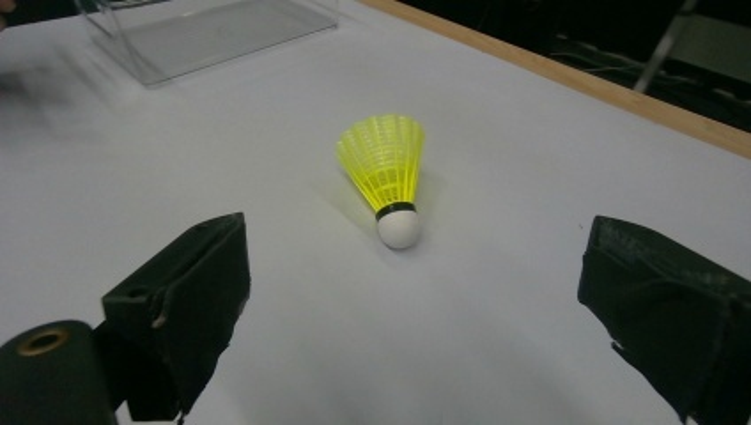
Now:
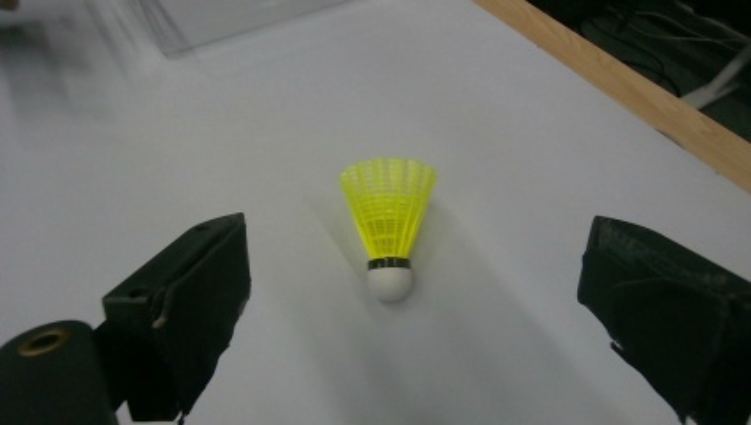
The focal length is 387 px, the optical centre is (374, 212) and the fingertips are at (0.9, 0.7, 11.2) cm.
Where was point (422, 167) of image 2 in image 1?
[411, 122]
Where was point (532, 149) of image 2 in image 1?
[499, 122]
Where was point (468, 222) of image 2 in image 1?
[459, 180]
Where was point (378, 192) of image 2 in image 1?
[376, 146]
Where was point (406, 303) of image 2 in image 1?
[417, 250]
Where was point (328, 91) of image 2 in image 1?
[306, 98]
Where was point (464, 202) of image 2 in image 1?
[452, 166]
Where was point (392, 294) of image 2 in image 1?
[405, 236]
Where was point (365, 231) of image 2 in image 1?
[369, 186]
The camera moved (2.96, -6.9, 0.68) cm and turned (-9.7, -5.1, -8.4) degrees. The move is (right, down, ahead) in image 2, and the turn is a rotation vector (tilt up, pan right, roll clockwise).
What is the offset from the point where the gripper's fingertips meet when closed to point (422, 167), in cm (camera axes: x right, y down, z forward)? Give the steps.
In image 1: (411, 122)
Lens distortion: small
Without the rotation = (411, 122) rotated by (9.7, 5.1, 8.4) degrees = (468, 57)
Shift in y = 57 - 167 = -110 px
Pixels from centre = 57 - 212 = -155 px
Depth = (focal length · move down - pixels from centre · move ahead) / shift = (387 · (-6.9) - (-155) · 0.68) / (-110) = (-2670.3 - (-105.4)) / (-110) = -2564.9 / (-110) = 23.3 cm
Right of the camera = (x - centre x) · depth / focal length = (422 - 374) · 23.3 / 387 = 2.9 cm
Down from the camera = (y - centre y) · depth / focal length = (167 - 212) · 23.3 / 387 = -2.7 cm
From the fingertips = (right, down, depth) - fingertips = (2.9, -2.7, 23.3) - (0.9, 0.7, 11.2) = (2.0, -3.4, 12.1) cm
Between the fingers? no
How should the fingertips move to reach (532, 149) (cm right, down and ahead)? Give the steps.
In image 1: (499, 122)
Lens distortion: small
Without the rotation = (499, 122) rotated by (9.7, 5.1, 8.4) degrees = (564, 69)
Shift in y = 69 - 149 = -80 px
Pixels from centre = 69 - 212 = -143 px
Depth = (focal length · move down - pixels from centre · move ahead) / shift = (387 · (-6.9) - (-143) · 0.68) / (-80) = (-2670.3 - (-97.24)) / (-80) = -2573.06 / (-80) = 32.2 cm
Right of the camera = (x - centre x) · depth / focal length = (532 - 374) · 32.2 / 387 = 13.1 cm
Down from the camera = (y - centre y) · depth / focal length = (149 - 212) · 32.2 / 387 = -5.2 cm
From the fingertips = (right, down, depth) - fingertips = (13.1, -5.2, 32.2) - (0.9, 0.7, 11.2) = (12.2, -5.9, 21.0) cm
Between the fingers? no
